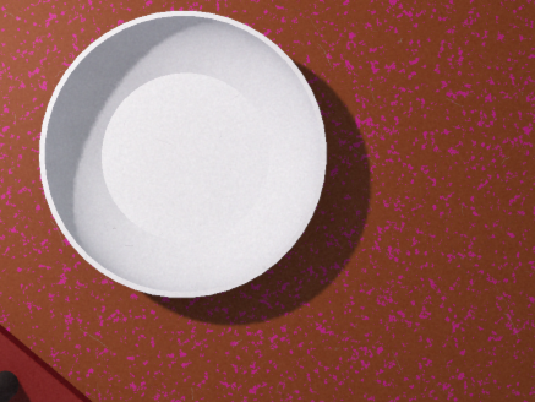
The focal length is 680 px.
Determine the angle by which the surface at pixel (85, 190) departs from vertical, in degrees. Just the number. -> 42
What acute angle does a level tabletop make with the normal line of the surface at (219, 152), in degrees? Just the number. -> 90
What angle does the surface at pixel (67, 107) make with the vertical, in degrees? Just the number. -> 22
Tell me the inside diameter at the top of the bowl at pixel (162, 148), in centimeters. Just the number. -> 15.6
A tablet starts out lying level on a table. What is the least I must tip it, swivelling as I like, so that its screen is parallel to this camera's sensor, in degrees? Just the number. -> 5
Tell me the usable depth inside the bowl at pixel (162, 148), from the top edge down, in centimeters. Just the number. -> 4.3
